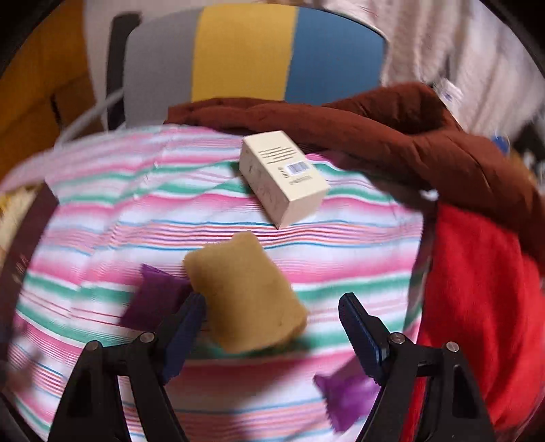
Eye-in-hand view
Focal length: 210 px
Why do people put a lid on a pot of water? A lid traps heat and steam, so the water boils faster.
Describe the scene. A striped pink, green and white cloth is spread out with a tan block-like object, a white box and a couple of purple items on it. Dark gripper fingers reach in from the bottom of the view. Brown and red fabric lies along the right side, and a grey, yellow and blue panel stands at the back.
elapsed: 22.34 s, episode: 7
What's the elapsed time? 22.34 seconds
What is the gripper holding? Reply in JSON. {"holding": null}
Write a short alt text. Dark gripper fingers reach over a striped cloth scattered with small objects.
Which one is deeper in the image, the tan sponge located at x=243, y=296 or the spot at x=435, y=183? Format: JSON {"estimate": "spot at x=435, y=183"}
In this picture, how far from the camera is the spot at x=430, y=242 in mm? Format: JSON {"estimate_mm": 221}
